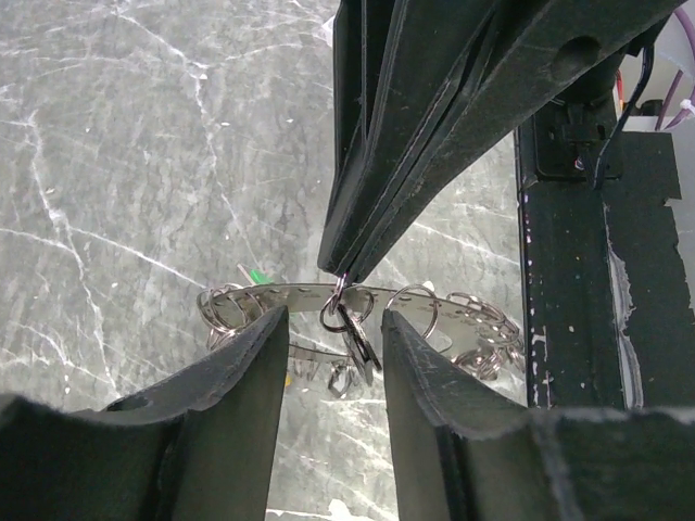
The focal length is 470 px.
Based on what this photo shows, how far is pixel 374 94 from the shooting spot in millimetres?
115

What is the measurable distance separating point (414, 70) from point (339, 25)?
5.7 centimetres

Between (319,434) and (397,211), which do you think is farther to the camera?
(319,434)

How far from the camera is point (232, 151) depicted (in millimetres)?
456

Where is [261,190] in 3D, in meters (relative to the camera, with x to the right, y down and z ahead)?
(-0.079, -0.064, 0.433)

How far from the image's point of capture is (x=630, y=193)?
377mm

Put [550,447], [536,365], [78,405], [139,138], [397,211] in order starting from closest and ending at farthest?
[550,447] < [397,211] < [536,365] < [78,405] < [139,138]

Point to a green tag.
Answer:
(258, 277)

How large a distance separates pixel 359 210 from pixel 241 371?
4.8cm

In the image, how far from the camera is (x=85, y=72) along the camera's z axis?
1.747ft

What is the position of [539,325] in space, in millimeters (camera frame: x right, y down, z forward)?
(144, 49, 349)

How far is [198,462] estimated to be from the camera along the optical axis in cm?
6.4

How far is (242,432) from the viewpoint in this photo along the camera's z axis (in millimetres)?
90

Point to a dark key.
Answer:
(359, 345)

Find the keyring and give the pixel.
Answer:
(338, 295)

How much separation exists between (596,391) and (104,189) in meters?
0.463

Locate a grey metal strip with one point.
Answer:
(459, 310)

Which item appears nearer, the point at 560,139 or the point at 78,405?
the point at 78,405

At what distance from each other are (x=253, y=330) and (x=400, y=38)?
0.076 meters

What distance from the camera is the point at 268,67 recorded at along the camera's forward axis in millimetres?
494

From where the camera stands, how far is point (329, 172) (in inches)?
16.96
